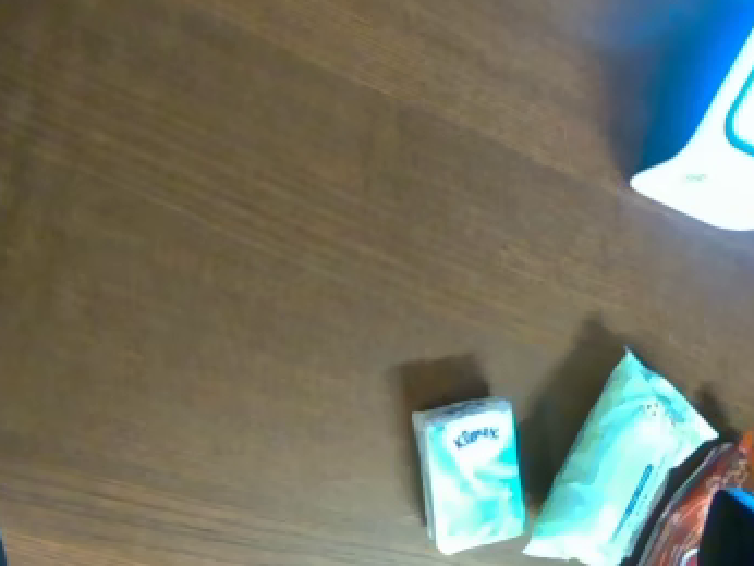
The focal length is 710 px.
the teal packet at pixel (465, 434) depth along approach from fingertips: 24 cm
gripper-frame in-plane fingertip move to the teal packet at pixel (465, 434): Right by 6 cm; down by 17 cm
